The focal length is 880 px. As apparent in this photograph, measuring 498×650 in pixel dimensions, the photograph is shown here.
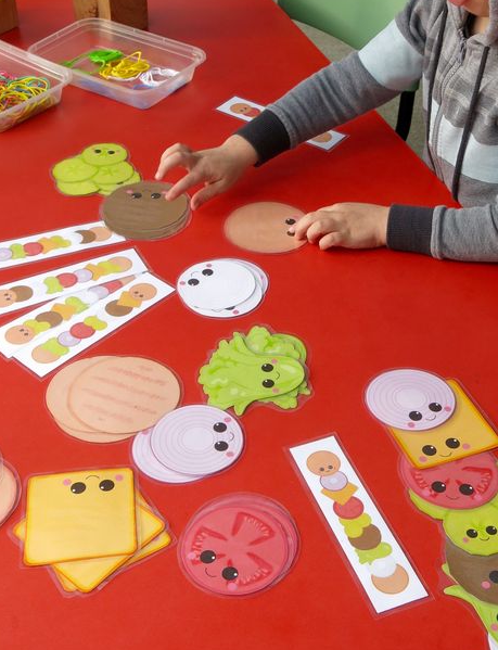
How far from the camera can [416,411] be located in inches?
33.0

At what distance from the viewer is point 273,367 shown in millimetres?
879

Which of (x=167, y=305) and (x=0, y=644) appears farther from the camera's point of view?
(x=167, y=305)

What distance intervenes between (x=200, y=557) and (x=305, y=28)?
8.74ft

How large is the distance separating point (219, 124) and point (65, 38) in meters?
0.36

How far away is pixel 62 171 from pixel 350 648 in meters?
0.72

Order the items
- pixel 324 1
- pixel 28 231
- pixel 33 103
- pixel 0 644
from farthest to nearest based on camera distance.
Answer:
1. pixel 324 1
2. pixel 33 103
3. pixel 28 231
4. pixel 0 644

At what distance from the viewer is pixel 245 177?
45.7 inches

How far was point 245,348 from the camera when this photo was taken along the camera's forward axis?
0.90 meters

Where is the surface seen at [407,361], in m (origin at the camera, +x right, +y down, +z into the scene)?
(0.16, 0.04, 0.89)

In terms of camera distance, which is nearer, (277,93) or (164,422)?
(164,422)

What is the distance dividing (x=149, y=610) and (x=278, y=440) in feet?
0.65

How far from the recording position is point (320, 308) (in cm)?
95

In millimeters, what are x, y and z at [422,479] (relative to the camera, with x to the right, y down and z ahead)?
(155, 137, 782)

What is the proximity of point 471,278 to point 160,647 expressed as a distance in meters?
0.55

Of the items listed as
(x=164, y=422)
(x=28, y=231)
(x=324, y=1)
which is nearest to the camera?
(x=164, y=422)

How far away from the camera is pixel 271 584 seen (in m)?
0.71

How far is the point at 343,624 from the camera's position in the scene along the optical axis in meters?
0.68

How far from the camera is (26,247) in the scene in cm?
102

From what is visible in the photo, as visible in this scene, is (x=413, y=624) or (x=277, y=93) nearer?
(x=413, y=624)

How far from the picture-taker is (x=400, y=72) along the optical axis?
4.12ft

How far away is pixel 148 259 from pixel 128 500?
34 cm

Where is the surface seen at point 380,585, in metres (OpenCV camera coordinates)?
(0.10, 0.21, 0.70)
